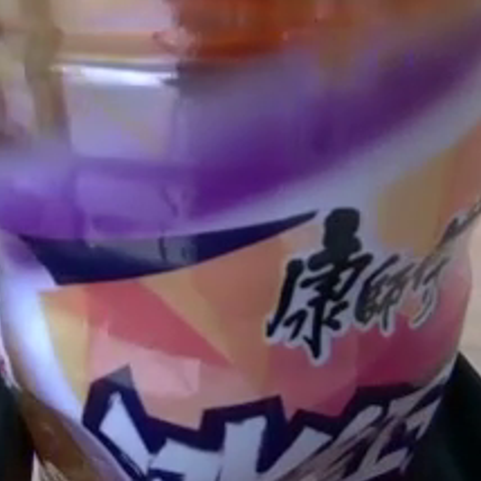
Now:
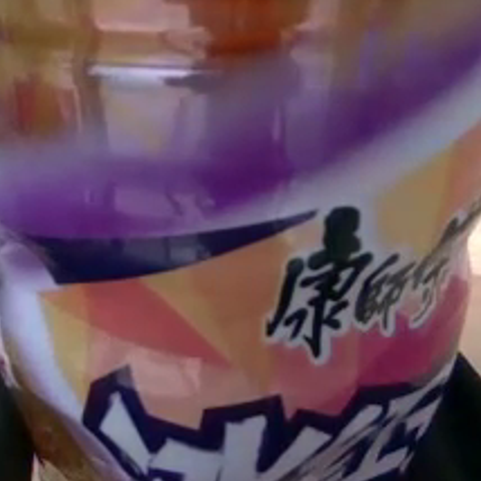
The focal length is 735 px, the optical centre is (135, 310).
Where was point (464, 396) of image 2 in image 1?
on the gripper
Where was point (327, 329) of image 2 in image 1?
on the gripper
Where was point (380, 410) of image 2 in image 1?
on the gripper
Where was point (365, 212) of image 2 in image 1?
on the gripper
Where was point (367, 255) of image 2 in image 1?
on the gripper
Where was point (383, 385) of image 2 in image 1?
on the gripper
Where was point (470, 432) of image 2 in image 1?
on the gripper
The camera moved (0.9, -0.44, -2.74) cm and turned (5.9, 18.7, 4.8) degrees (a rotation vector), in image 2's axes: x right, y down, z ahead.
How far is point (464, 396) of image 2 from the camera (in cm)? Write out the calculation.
In image 1: it moves with the camera, so can't triangulate
Depth by eye ~ 9.3 cm
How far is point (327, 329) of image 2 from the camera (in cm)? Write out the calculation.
In image 1: it moves with the camera, so can't triangulate
Depth by eye ~ 7.1 cm
